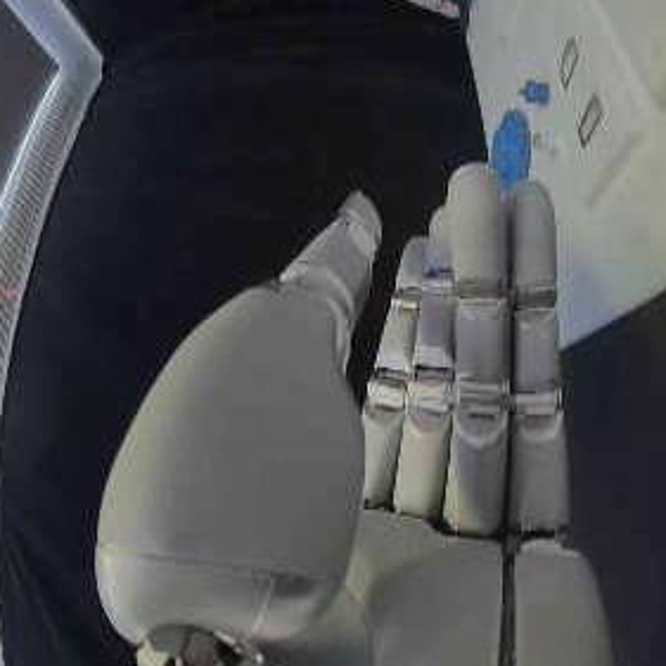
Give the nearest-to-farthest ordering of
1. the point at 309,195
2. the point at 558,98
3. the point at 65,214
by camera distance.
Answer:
the point at 558,98 < the point at 309,195 < the point at 65,214

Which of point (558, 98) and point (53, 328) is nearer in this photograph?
point (558, 98)

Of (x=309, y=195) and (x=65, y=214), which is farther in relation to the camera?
(x=65, y=214)

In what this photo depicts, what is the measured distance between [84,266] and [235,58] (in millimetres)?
928

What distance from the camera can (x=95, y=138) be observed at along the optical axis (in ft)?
4.168

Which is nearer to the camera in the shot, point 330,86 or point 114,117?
point 330,86

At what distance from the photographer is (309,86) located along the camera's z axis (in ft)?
3.193

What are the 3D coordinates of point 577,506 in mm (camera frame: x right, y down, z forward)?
(147, 85, 150)

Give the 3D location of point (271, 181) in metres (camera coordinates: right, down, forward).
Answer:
(-0.185, -0.362, 0.906)

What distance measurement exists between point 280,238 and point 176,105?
2.699 ft

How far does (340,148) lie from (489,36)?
0.656 metres

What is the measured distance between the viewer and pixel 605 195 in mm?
120

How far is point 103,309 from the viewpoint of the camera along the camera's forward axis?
0.958 metres

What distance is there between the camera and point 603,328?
13.3cm

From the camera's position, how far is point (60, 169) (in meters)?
1.287

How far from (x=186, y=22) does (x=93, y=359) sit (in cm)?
150.8

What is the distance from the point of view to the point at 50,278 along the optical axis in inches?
42.99

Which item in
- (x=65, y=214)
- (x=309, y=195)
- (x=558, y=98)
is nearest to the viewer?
(x=558, y=98)

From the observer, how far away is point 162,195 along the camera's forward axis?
1011 millimetres

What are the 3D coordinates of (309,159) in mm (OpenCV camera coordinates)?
(-70, -409, 892)

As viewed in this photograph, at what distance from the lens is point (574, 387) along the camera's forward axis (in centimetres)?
16.4

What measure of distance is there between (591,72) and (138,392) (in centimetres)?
104.3

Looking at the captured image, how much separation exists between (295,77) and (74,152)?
52.18 inches
